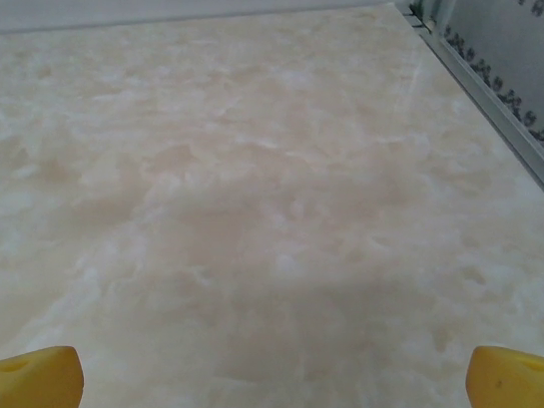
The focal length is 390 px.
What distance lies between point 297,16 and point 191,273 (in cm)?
33.4

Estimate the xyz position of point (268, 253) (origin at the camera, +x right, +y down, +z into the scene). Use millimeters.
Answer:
(-2, 30, 237)

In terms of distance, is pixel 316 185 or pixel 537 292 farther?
pixel 316 185

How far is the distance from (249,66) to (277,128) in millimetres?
94

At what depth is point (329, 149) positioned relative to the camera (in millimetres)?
298

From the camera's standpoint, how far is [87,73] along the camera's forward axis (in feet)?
1.197

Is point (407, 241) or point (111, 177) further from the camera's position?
point (111, 177)

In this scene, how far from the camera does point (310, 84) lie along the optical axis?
35.4 centimetres

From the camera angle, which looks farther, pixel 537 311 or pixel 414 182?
pixel 414 182

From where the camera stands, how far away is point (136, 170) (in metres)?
0.283

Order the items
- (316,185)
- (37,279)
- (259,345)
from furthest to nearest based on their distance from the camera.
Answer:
1. (316,185)
2. (37,279)
3. (259,345)

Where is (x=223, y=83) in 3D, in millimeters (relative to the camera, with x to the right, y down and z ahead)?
(-44, -107, 354)

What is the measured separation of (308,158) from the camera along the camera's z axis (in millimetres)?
292

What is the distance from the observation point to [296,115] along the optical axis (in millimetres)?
324

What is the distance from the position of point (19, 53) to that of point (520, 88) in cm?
48.9

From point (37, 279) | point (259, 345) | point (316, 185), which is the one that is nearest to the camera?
point (259, 345)

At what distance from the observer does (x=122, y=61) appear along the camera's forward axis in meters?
0.378

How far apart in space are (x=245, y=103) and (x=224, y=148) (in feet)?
0.191

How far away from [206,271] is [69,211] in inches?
4.13

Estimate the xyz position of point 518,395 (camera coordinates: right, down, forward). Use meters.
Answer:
(0.049, 0.038, 0.075)

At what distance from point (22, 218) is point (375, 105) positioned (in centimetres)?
27.9

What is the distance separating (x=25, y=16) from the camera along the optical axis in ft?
1.443

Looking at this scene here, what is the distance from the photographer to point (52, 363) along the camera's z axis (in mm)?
82
